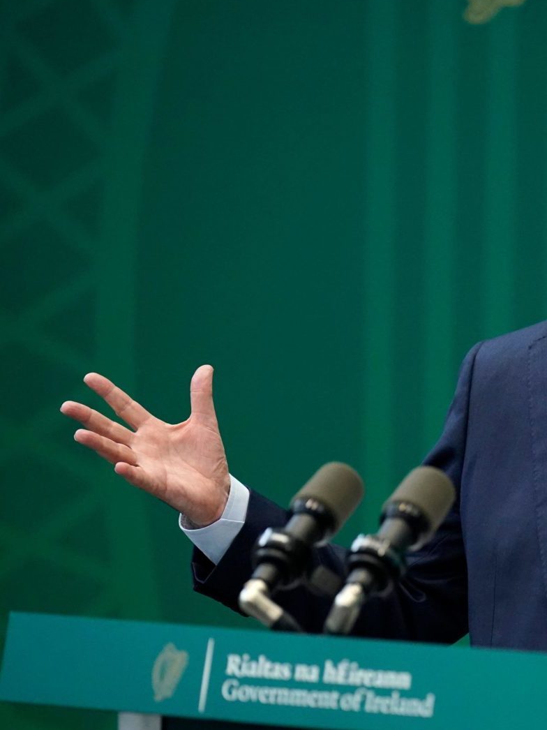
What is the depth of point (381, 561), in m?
3.67
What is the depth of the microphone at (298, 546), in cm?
367.2
